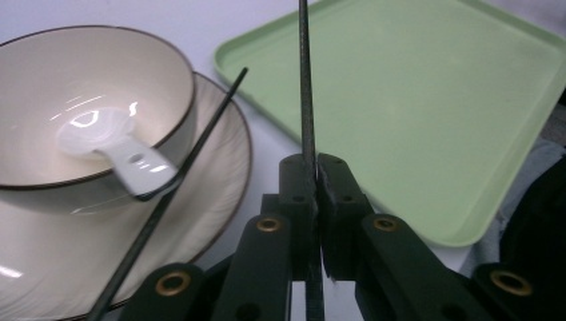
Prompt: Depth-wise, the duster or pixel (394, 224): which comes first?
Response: no duster in this image

Prompt: depth from camera for pixel (315, 58)
[centimetres] Round it.
Response: 29 centimeters

Prompt: I'm trying to figure out if pixel (28, 36) or pixel (363, 264) is closer to the camera. Which?
Response: pixel (363, 264)

Prompt: What distance separates the white ceramic spoon from the camera in centimetres? Round it.
Response: 13 centimeters

